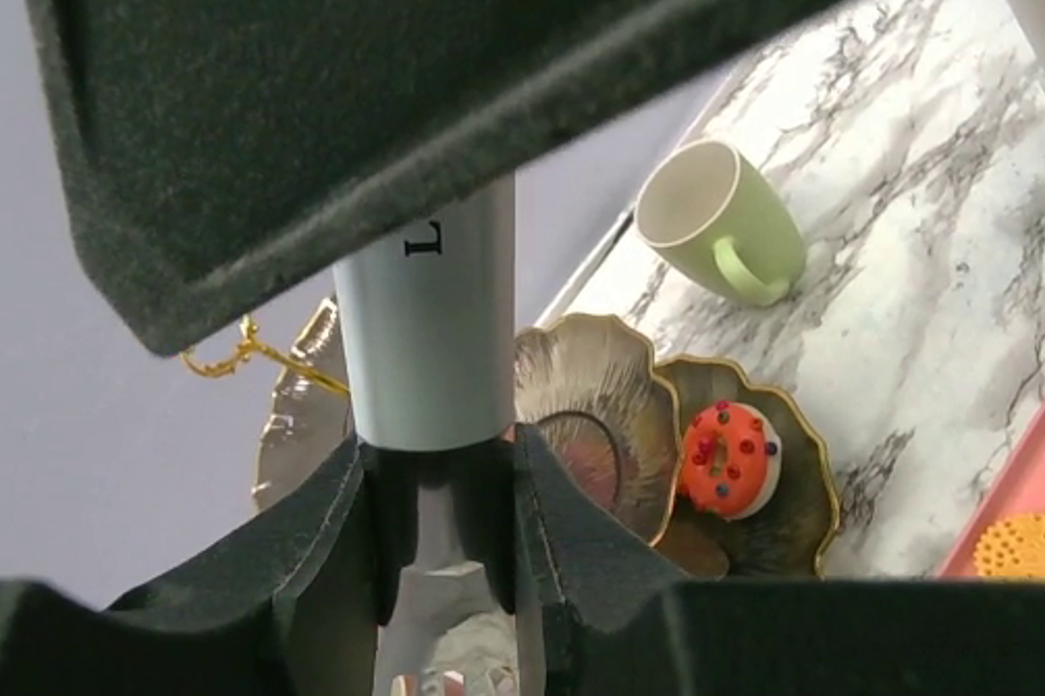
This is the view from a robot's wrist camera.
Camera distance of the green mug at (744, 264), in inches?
Seen from the camera, the green mug at (744, 264) lies at a depth of 20.2 in.
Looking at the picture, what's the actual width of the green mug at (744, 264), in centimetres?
The width of the green mug at (744, 264) is 7.4 cm.
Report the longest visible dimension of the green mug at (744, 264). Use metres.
The actual length of the green mug at (744, 264) is close to 0.119 m.
